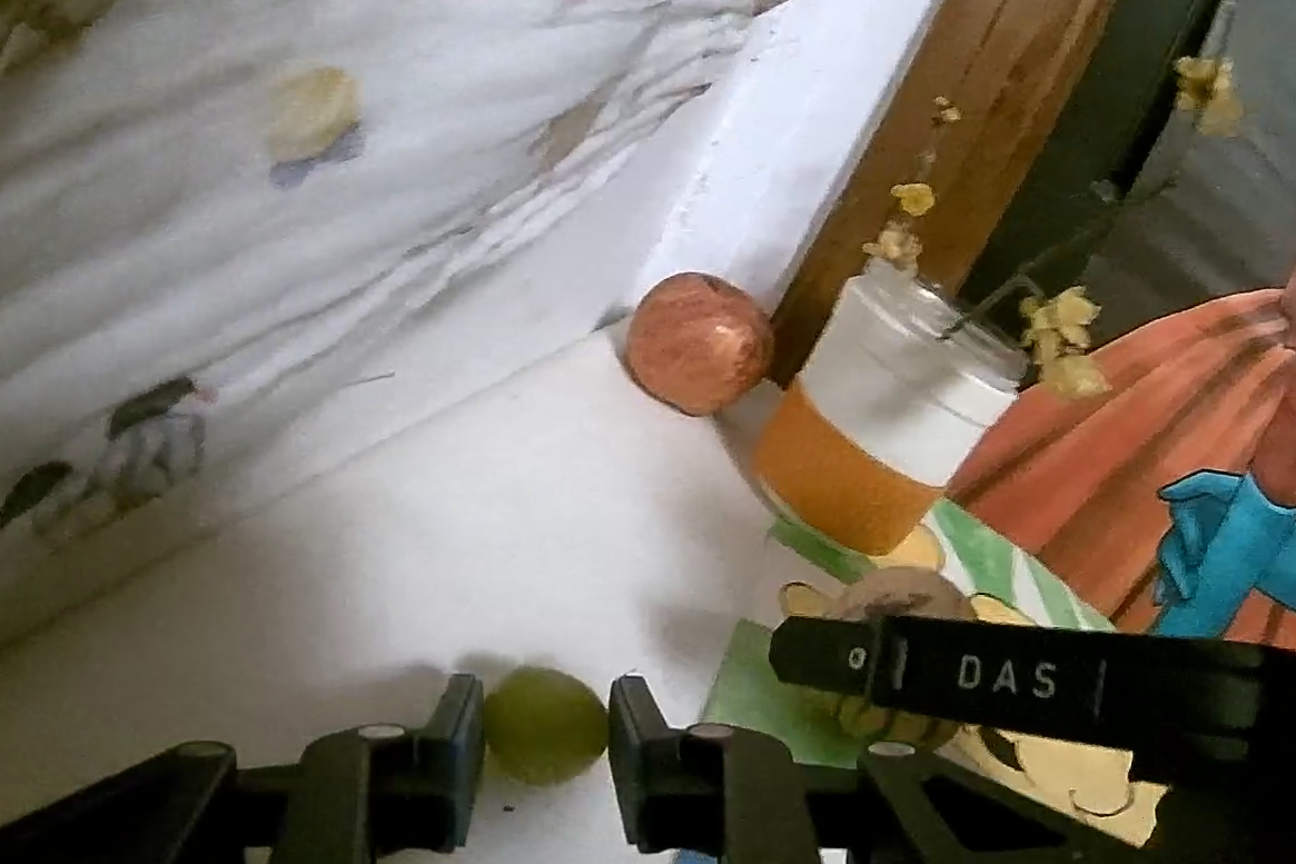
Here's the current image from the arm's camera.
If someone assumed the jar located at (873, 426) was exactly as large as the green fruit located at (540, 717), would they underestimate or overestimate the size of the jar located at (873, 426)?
Underestimate.
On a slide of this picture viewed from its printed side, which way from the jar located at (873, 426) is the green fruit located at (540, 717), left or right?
Left.
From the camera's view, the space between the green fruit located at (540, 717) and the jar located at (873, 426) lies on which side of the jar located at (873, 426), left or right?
Left.
